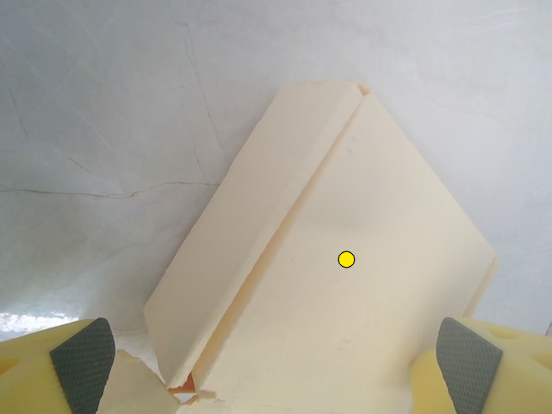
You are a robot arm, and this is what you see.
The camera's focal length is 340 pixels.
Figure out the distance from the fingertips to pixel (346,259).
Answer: 38 mm.
